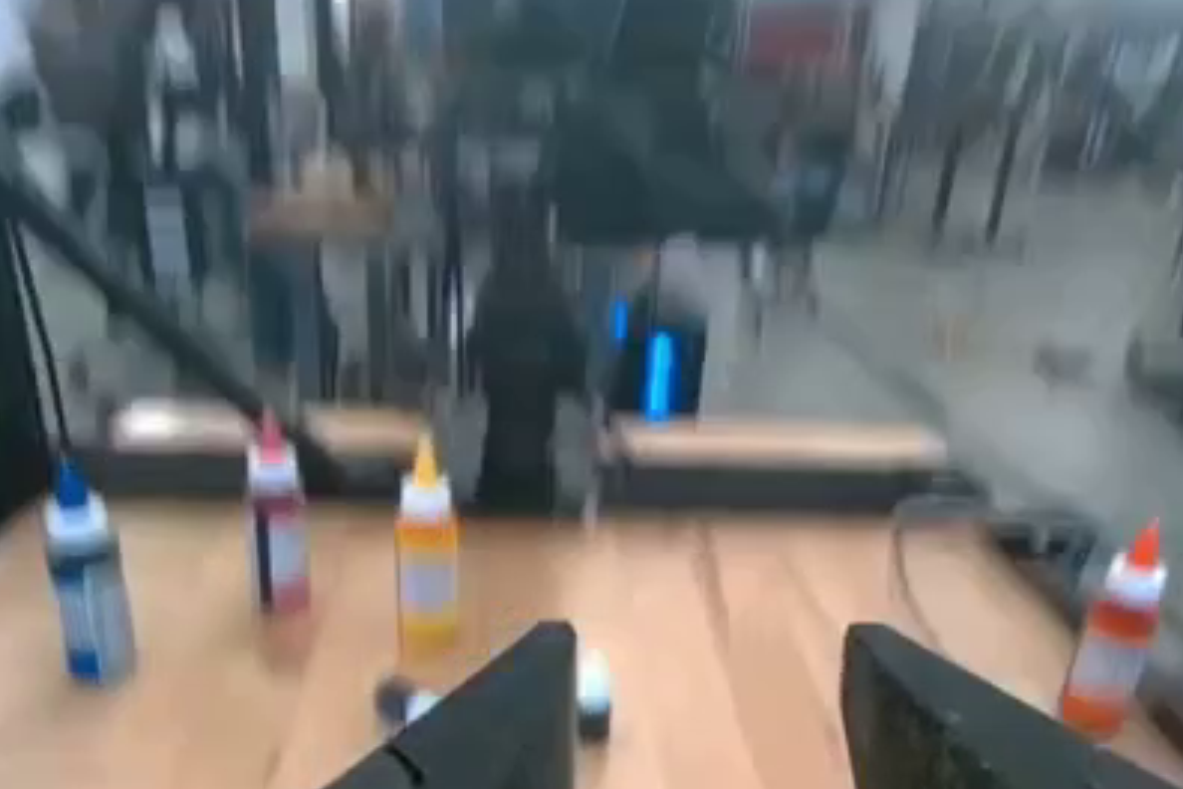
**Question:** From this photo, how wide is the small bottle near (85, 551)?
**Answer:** roughly 0.034 m

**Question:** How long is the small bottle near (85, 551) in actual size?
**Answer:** roughly 0.117 m

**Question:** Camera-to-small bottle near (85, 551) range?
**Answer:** roughly 0.485 m

